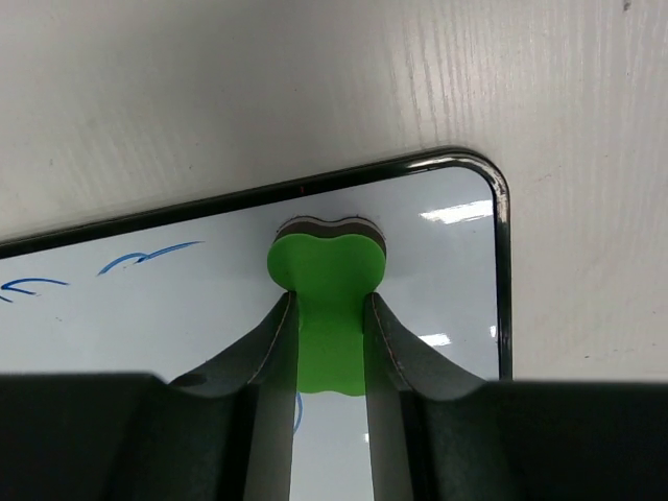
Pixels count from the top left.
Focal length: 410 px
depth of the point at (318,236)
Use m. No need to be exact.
I'd estimate 0.14 meters.
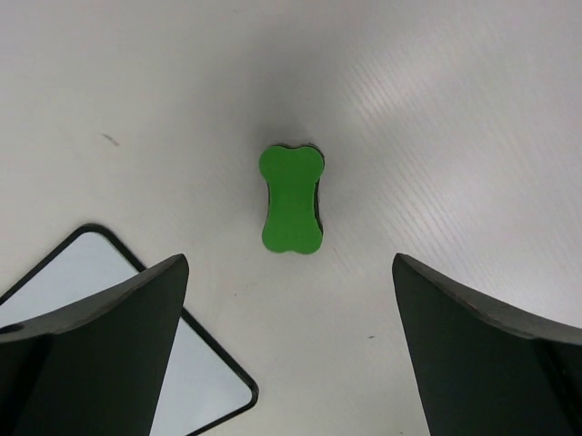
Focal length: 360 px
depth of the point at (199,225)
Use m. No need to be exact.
I'd estimate 0.28 meters.
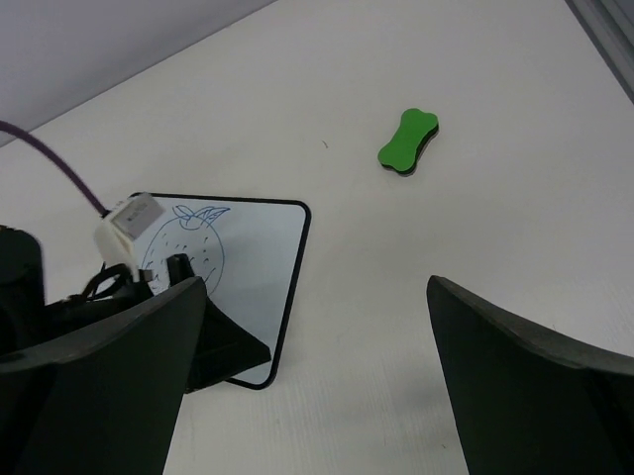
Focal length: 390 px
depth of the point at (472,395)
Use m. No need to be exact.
I'd estimate 0.11 meters.
